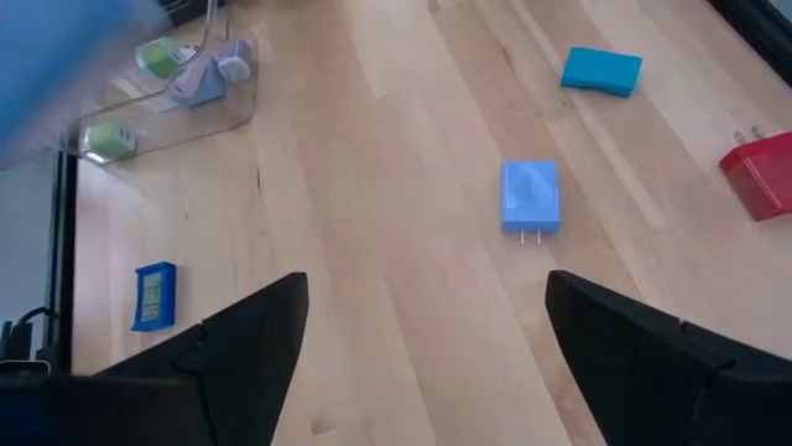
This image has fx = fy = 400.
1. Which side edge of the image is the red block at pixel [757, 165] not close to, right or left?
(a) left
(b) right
a
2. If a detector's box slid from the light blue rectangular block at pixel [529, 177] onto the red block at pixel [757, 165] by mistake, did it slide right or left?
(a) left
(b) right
b
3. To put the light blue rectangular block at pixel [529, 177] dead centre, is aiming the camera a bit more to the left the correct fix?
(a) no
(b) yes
a
